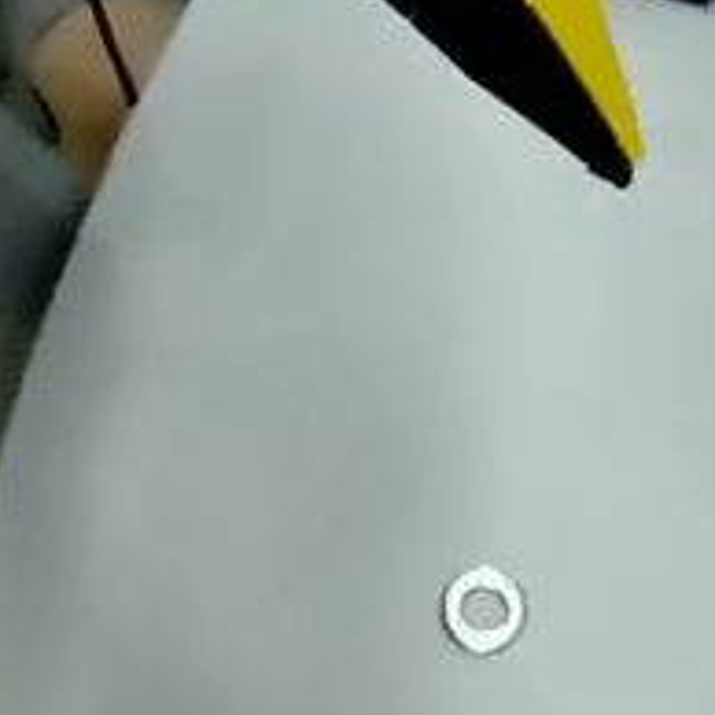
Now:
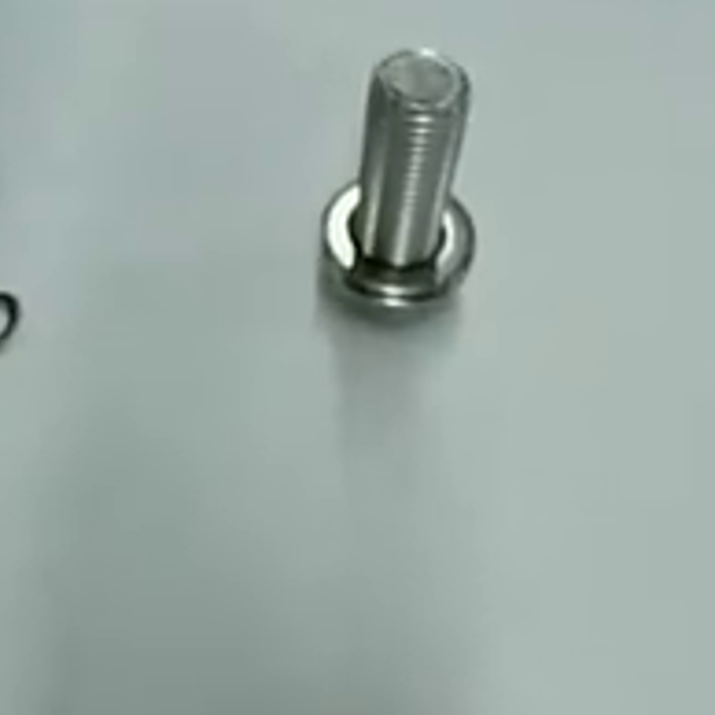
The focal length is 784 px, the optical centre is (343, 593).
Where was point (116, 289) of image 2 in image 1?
[620, 597]
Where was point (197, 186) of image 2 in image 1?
[689, 480]
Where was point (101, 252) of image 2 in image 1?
[600, 545]
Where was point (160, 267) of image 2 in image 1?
[662, 579]
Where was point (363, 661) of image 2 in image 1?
out of view
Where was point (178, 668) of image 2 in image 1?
out of view
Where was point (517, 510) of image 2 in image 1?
out of view
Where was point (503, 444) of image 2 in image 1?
out of view
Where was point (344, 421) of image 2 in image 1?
out of view
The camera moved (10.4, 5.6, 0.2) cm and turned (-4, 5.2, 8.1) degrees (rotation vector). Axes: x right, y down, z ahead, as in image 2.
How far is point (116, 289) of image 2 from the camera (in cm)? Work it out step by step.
Match in image 1: (620, 597)
Lens distortion: too large to triangulate
Depth by eye ~ 17.9 cm
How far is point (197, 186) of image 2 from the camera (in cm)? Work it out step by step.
Match in image 1: (689, 480)
Lens distortion: too large to triangulate
Depth by eye ~ 18.6 cm
